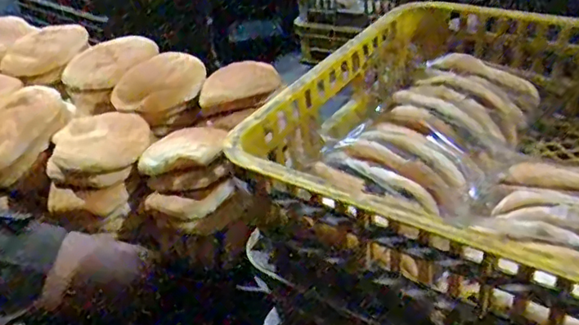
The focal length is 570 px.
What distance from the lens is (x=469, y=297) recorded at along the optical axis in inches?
17.46

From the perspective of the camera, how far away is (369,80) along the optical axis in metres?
0.719

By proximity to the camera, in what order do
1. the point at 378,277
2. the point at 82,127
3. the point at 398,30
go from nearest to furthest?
the point at 378,277 < the point at 398,30 < the point at 82,127

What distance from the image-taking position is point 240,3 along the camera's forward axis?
2095 millimetres

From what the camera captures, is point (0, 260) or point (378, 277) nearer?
point (378, 277)

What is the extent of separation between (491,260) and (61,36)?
993mm

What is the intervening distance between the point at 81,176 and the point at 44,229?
0.504 feet

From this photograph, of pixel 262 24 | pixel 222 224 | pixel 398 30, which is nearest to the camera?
pixel 398 30

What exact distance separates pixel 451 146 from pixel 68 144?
569mm

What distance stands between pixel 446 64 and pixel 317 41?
4.095ft

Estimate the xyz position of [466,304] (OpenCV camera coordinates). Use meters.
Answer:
(0.138, 0.112, 0.449)

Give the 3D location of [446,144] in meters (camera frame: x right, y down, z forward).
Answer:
(0.173, -0.020, 0.629)

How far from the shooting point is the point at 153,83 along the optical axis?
94.1 cm

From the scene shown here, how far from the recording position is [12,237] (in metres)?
0.680

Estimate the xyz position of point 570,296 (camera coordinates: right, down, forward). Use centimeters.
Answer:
(18.6, 8.9, 38.0)

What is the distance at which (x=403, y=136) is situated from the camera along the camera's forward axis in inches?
23.84

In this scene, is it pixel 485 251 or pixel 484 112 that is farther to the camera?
pixel 484 112

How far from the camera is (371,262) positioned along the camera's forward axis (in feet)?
1.588

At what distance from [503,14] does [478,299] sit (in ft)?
1.398

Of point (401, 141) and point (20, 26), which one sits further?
point (20, 26)

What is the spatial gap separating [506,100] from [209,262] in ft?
1.535

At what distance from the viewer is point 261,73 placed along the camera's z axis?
3.179 feet

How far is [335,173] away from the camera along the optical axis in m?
0.559
